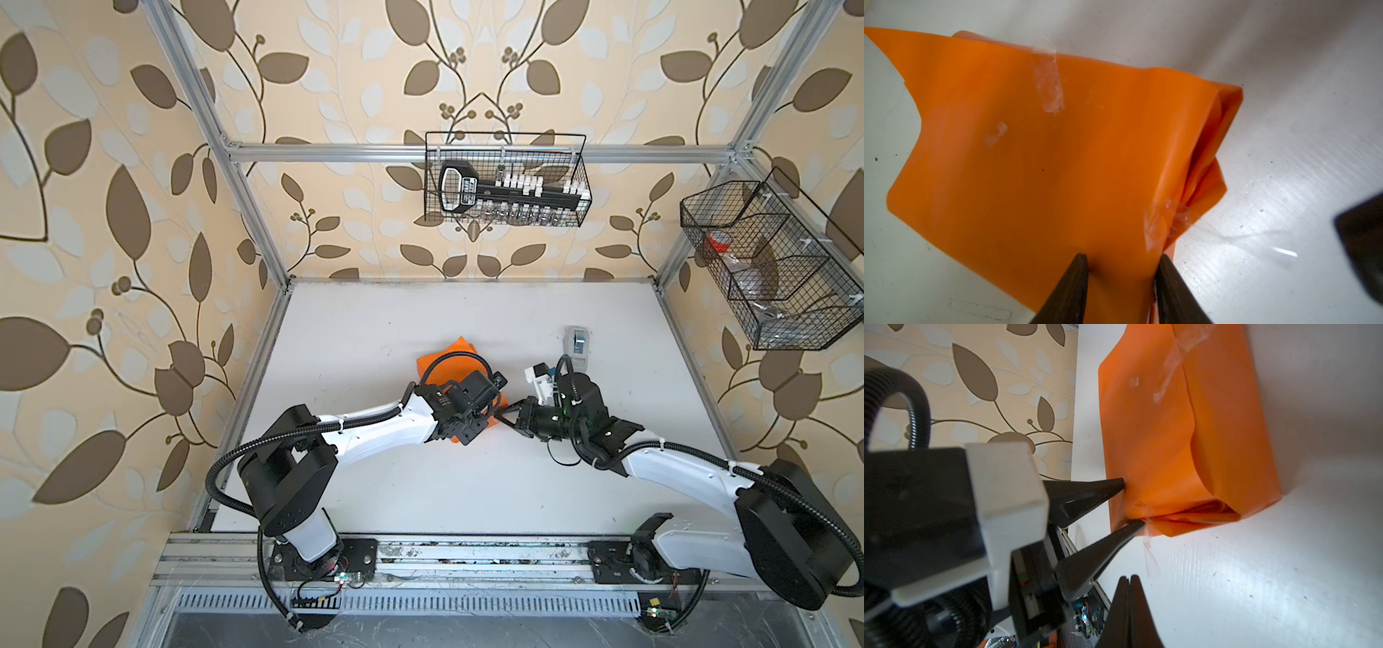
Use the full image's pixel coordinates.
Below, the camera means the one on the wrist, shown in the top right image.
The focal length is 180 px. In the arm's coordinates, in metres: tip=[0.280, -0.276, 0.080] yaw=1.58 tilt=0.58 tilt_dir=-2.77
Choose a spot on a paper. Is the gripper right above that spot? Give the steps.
Paper: at (1032, 154)
Spot straight below the gripper: (1139, 226)
Gap right in the image ≈ -0.058 m
Gap up in the image ≈ 0.058 m
Image right, in the arm's axes = (cos(yaw), sin(yaw)) = (cos(1.58), sin(1.58)) = (-0.009, 1.000)
Image up, in the arm's axes = (-sin(yaw), cos(yaw)) = (-1.000, -0.009)
Move = gap right * image right + gap up * image up = -0.058 * (-0.009, 1.000) + 0.058 * (-1.000, -0.009) = (-0.057, -0.059) m
Goal = tip + move = (0.280, -0.276) + (-0.057, -0.059) = (0.223, -0.335) m
Distance to move = sqrt((-0.057)^2 + (-0.059)^2) = 0.082 m
Lined up (within 0.02 m)? 0.082 >= 0.02, so no
